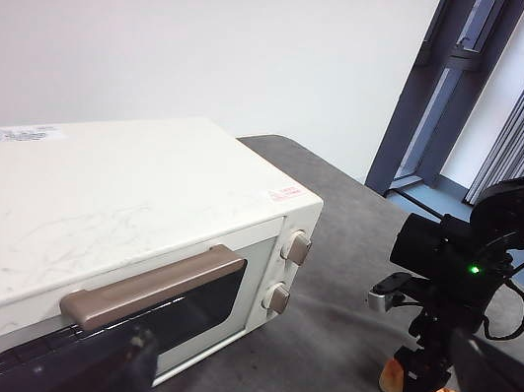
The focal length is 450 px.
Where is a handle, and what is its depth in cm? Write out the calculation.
Pixel: (151, 286)
Edge pixels: (65, 317), (242, 258)
Size in the image = √((242 − 65)² + (317 − 258)²) = 187 px
True size ≈ 13.4 cm
Depth = focal length × true size ÷ size in the image = 450 × 13.4 ÷ 187 = 32.2 cm
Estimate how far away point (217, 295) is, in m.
0.438
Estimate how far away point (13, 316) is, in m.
0.260
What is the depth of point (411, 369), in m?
0.506
